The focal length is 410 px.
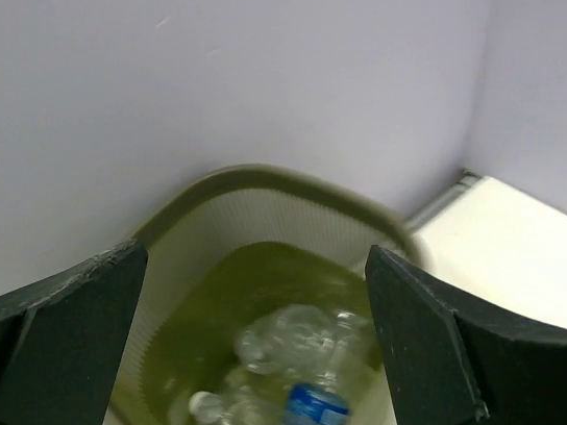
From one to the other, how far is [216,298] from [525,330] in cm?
45.0

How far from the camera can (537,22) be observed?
0.52m

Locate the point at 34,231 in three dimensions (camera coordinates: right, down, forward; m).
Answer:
(-0.217, 0.017, 0.349)

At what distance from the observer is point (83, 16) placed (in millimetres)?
285

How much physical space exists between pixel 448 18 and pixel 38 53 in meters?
0.48

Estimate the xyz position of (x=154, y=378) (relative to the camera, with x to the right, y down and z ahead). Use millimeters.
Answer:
(-133, 171, 419)

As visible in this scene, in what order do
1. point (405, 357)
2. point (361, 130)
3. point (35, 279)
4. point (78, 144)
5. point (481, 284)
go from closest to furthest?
point (405, 357), point (78, 144), point (35, 279), point (361, 130), point (481, 284)

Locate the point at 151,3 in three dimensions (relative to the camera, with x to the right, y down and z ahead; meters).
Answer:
(-0.102, -0.162, 0.308)

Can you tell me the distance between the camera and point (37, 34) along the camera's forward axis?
27.5 cm

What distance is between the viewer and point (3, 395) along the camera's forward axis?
0.07m

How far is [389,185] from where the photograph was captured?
2.171 feet

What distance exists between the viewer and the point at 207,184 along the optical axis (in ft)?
1.37

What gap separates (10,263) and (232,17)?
0.29 m

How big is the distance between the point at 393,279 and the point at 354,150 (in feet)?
1.50

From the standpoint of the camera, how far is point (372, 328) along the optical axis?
46.2 cm

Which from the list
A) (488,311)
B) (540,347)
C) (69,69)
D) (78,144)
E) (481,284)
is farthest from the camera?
(481,284)

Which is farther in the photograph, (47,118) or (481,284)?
(481,284)

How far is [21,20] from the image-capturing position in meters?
0.27

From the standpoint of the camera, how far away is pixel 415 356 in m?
0.10

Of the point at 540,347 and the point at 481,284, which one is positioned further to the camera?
the point at 481,284

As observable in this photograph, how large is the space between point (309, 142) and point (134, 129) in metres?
0.21

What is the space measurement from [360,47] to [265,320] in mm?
350
